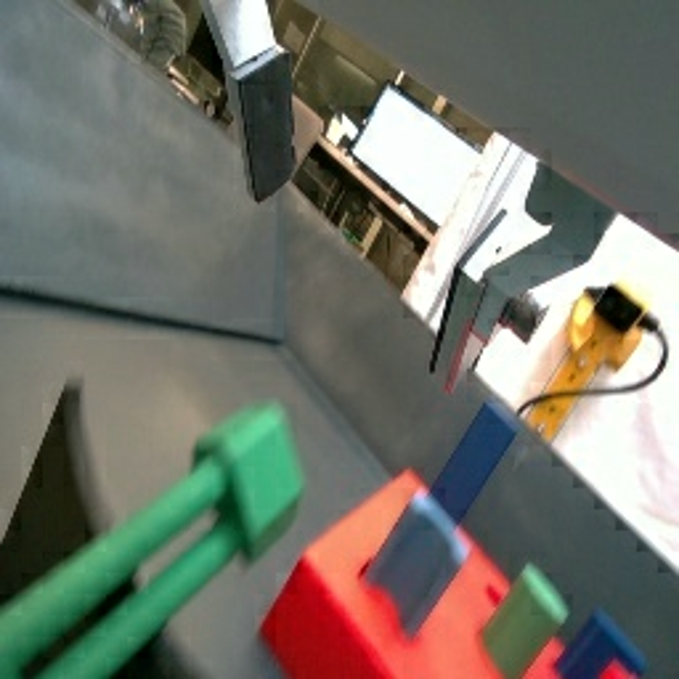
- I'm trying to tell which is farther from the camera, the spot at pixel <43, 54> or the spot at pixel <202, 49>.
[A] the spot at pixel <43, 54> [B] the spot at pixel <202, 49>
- B
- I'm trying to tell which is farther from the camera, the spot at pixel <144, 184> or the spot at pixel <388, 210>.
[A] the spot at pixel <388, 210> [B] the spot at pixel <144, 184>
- A
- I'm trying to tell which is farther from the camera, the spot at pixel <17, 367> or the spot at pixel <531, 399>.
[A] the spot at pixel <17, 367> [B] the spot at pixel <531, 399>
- B
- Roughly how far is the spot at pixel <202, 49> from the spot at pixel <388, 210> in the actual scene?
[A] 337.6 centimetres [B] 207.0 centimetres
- B
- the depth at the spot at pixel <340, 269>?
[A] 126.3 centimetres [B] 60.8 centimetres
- B
